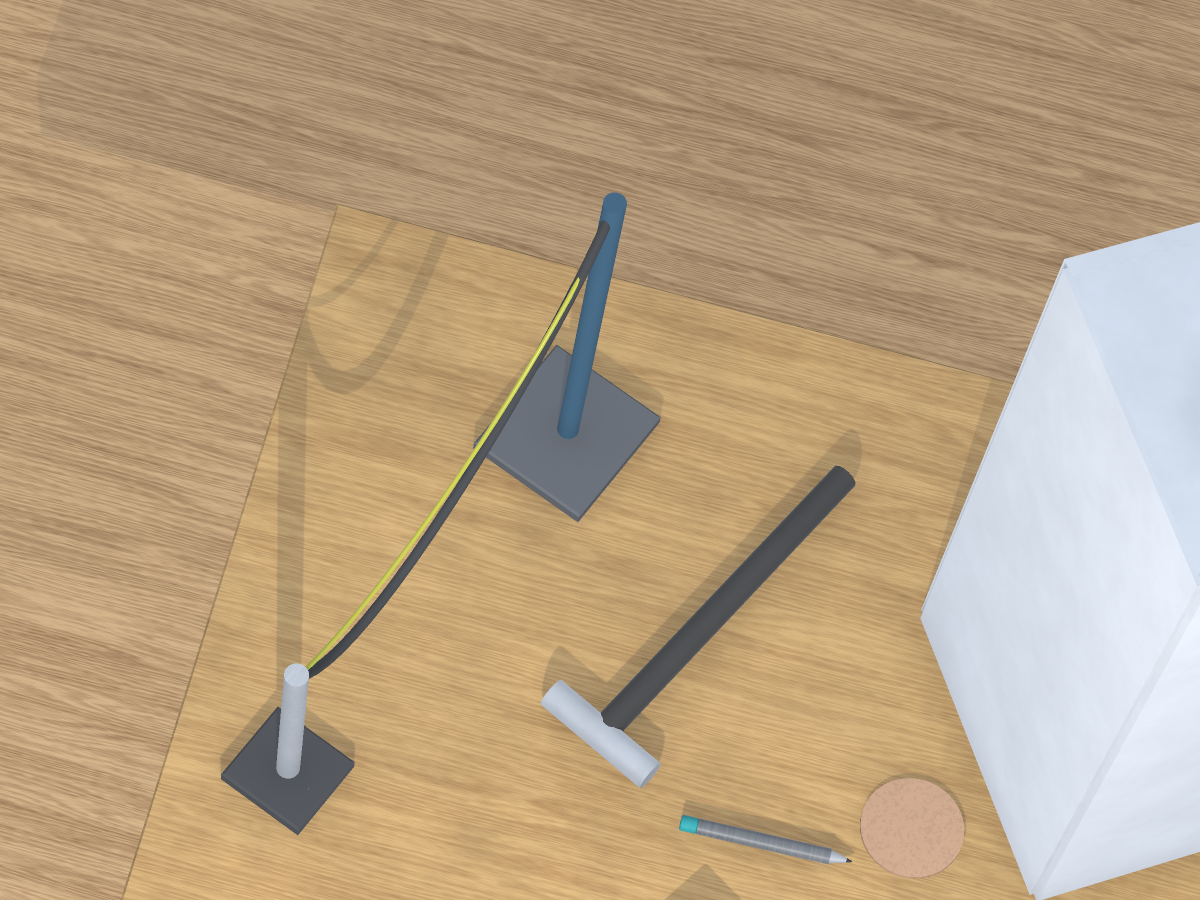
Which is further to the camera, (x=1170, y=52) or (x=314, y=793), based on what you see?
(x=1170, y=52)

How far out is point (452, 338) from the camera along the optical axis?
157.48 inches

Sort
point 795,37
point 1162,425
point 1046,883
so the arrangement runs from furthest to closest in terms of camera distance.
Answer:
point 795,37, point 1046,883, point 1162,425

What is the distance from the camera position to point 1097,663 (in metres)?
3.499

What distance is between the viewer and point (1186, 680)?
3.408 metres

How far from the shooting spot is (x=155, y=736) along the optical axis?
473.4 centimetres

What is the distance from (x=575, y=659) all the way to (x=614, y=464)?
0.179 metres

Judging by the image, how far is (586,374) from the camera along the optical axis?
3.840m

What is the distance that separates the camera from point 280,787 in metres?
3.797

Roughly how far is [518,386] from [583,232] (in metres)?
1.364

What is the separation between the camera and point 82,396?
192.36 inches

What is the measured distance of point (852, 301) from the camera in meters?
5.020

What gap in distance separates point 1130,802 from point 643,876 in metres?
0.421

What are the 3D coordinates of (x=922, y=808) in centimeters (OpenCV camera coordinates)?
(27.0, 30.0, 385.4)

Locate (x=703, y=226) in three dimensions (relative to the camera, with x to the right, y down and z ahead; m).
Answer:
(0.113, -0.245, 5.041)

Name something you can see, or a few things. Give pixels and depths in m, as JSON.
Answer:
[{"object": "marker", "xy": [760, 840], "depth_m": 3.819}]

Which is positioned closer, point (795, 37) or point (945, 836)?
point (945, 836)

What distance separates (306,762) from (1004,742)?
1.890ft
